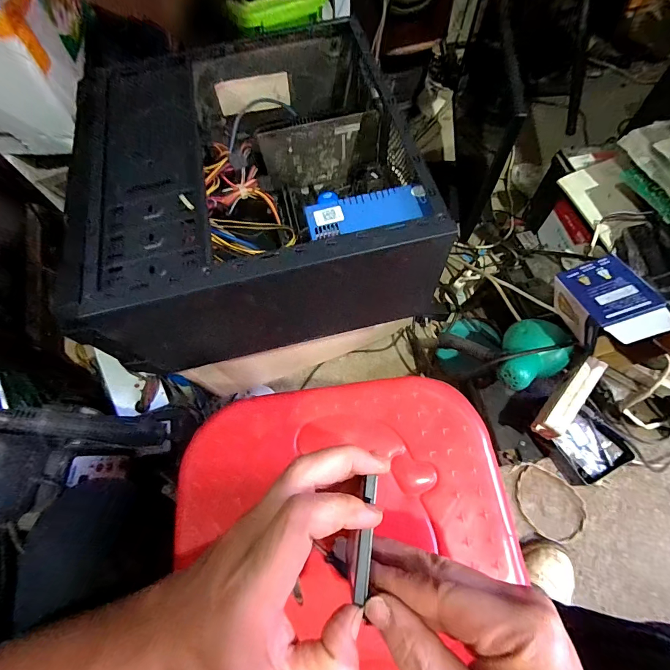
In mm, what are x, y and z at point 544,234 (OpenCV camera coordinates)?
(499, -240, 841)

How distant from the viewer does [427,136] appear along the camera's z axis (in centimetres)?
102.2

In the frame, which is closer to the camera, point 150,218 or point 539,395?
point 150,218

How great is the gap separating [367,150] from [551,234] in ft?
1.799

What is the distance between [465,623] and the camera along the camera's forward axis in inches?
6.43

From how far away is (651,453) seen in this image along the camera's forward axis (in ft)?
2.302

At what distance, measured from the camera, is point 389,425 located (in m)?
0.311

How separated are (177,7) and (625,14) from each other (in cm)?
121.1

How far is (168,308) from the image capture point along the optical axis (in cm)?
33.8

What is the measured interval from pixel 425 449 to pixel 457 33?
50.67 inches

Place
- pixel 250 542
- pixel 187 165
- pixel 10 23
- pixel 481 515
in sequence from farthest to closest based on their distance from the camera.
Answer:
pixel 10 23 > pixel 187 165 > pixel 481 515 > pixel 250 542

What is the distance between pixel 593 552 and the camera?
63.0 centimetres

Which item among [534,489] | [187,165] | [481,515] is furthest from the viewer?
[534,489]

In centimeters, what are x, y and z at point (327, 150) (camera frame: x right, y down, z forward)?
(-1.1, -26.8, 51.4)

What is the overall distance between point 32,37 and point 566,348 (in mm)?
948

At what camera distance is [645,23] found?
3.181 feet

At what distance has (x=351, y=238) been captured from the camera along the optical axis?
1.135 feet

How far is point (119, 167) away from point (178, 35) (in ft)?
1.591

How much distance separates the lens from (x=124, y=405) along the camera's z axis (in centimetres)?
64.0

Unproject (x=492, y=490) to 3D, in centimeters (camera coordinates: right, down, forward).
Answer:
(12.9, 12.8, 29.1)

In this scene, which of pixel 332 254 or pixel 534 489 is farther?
pixel 534 489

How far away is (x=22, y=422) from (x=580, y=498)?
89.7 centimetres

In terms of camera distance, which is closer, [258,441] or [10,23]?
[258,441]
